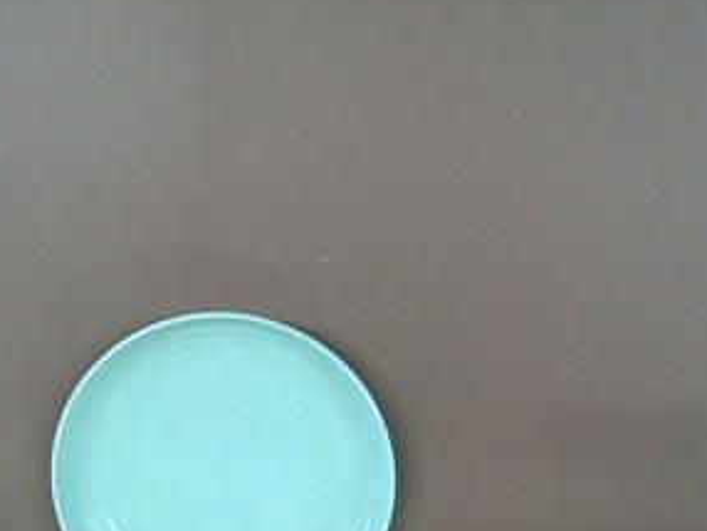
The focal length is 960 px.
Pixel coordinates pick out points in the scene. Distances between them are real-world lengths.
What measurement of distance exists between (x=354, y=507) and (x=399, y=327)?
0.11 meters

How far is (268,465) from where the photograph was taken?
0.56m

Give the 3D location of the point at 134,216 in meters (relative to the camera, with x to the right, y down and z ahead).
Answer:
(-0.126, -0.027, 0.554)

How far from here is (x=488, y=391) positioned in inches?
22.10

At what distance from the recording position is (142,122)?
1.805ft

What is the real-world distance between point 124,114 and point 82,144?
30mm

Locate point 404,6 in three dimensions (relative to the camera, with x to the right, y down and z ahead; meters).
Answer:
(0.028, -0.141, 0.545)

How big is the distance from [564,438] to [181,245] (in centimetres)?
25.2

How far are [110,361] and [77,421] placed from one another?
0.04m

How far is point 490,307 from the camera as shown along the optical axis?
557 mm

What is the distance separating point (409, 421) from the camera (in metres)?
0.56

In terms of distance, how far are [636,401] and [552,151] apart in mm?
154

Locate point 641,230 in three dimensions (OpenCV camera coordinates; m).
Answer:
(0.164, -0.019, 0.554)

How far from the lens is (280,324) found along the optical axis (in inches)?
21.28

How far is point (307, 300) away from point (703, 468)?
10.07 inches

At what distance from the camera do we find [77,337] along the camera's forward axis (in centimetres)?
56.0

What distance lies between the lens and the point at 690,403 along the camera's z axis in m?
0.56

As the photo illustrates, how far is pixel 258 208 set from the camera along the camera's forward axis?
55.4cm
